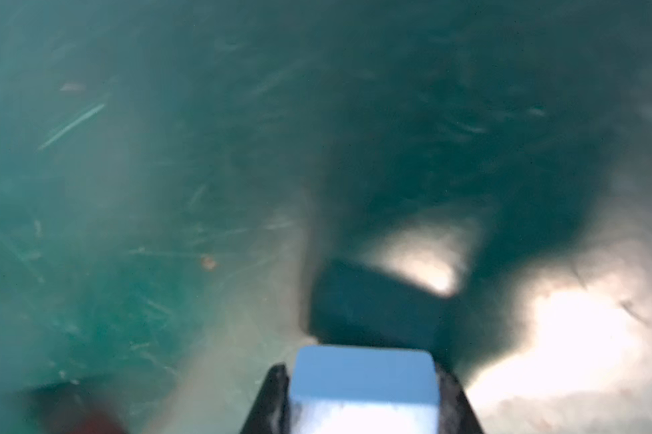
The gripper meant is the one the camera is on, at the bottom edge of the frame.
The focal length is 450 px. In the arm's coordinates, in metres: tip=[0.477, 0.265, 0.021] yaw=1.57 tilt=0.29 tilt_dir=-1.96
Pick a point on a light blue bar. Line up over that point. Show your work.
Light blue bar: pixel (365, 372)
Where the gripper would land: (362, 420)
Gap right in the picture: about 0.001 m
Gap up in the picture: about 0.014 m
Picture right, in the arm's axes = (cos(yaw), sin(yaw)) = (cos(1.57), sin(1.57)) = (0.001, 1.000)
Picture up, in the arm's axes = (-sin(yaw), cos(yaw)) = (-1.000, 0.001)
Move = gap right * picture right + gap up * picture up = 0.001 * (0.001, 1.000) + 0.014 * (-1.000, 0.001) = (-0.014, 0.001) m
Target = tip + move = (0.477, 0.265) + (-0.014, 0.001) = (0.463, 0.266) m
Distance to move = sqrt((-0.014)^2 + 0.001^2) = 0.014 m
Already lined up (within 0.02 m)? 0.014 < 0.02, so yes
